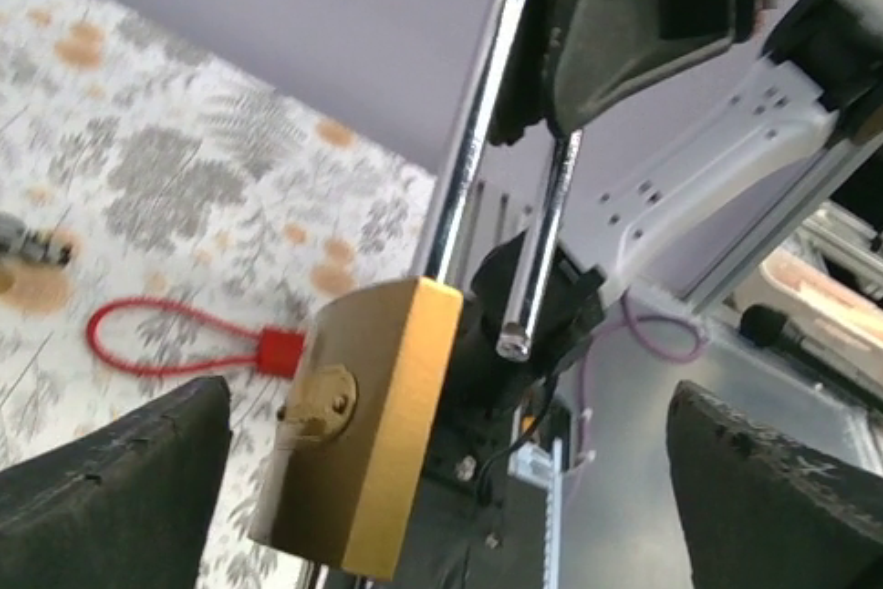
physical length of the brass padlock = 4.3cm
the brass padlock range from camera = 11.8cm
